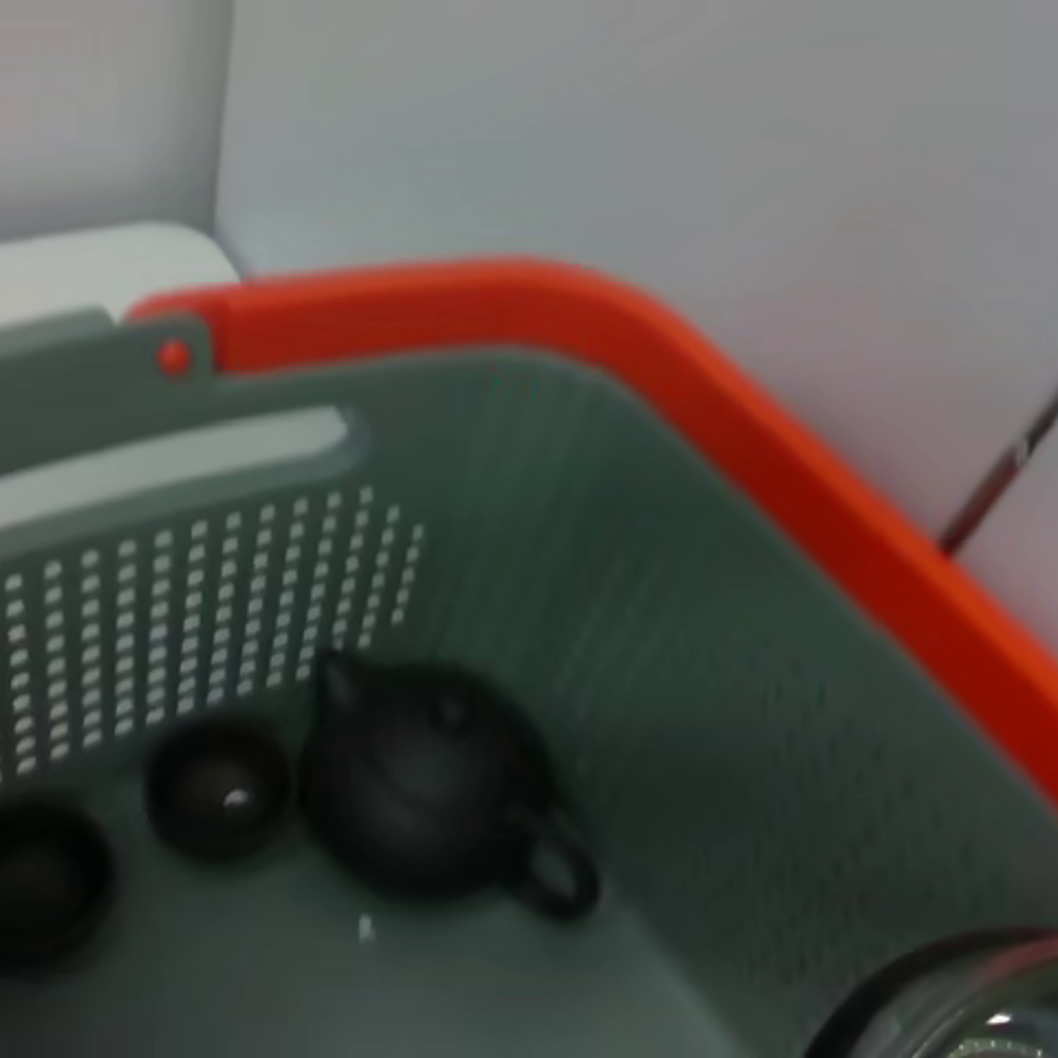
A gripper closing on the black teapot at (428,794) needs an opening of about 3.2 inches.
